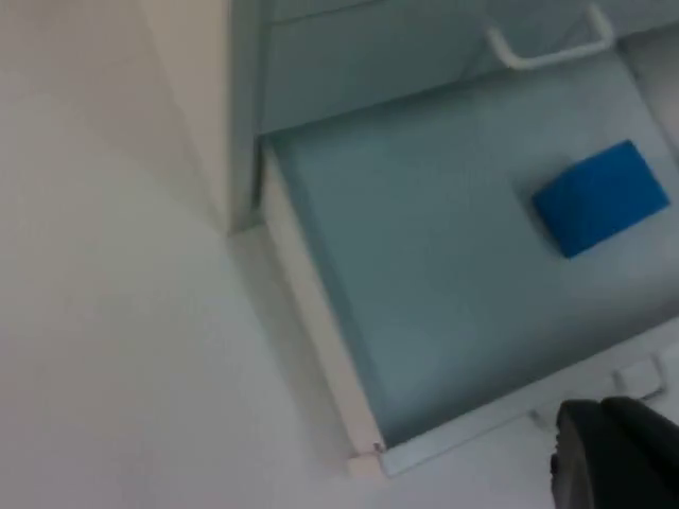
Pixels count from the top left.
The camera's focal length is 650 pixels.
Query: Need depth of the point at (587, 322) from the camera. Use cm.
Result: Estimated at 43.2 centimetres.
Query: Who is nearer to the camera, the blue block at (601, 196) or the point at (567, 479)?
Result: The point at (567, 479) sits closer.
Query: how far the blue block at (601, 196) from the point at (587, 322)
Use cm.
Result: Roughly 8.3 centimetres in a straight line.
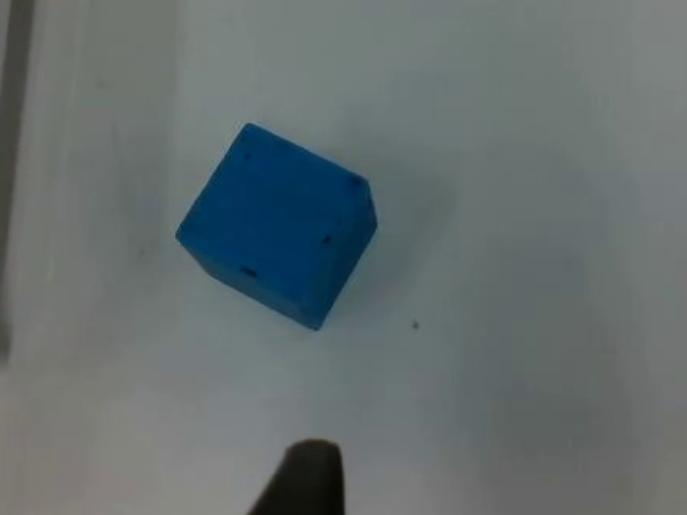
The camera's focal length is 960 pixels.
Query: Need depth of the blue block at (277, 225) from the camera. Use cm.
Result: Estimated at 32.6 centimetres.
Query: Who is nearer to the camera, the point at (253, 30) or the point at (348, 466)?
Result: The point at (348, 466) sits closer.
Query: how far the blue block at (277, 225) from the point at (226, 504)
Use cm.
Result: Roughly 10.3 centimetres in a straight line.
